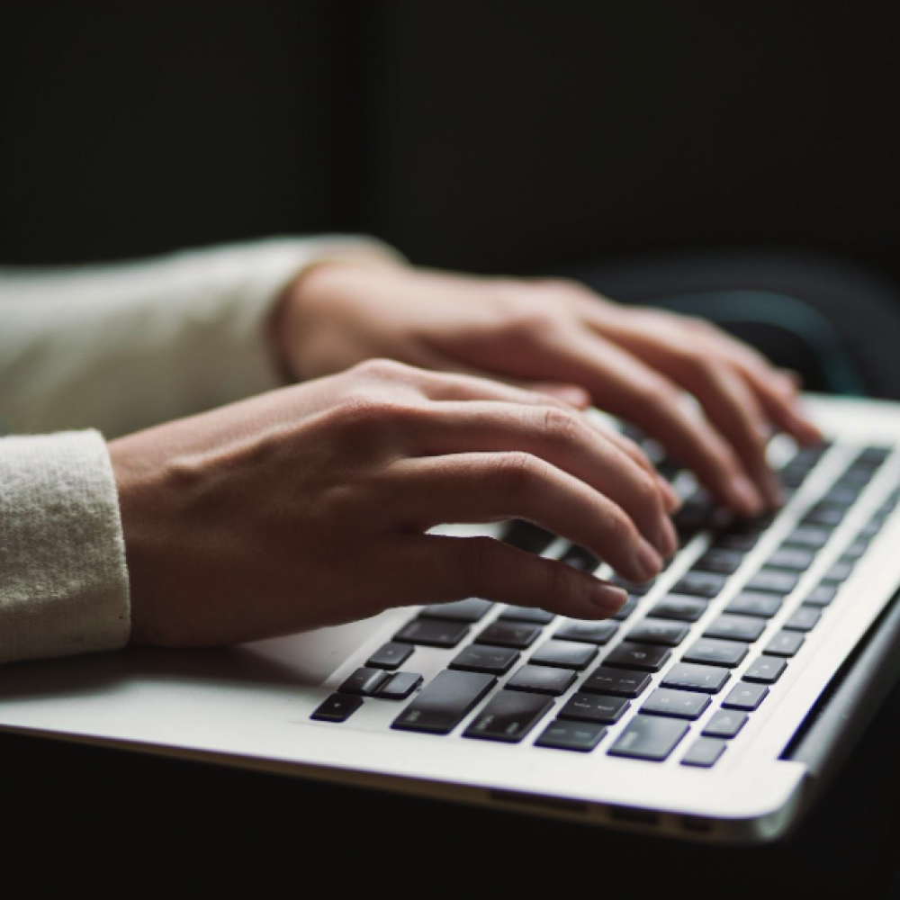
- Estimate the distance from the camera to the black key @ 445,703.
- Approximately 48.2 cm
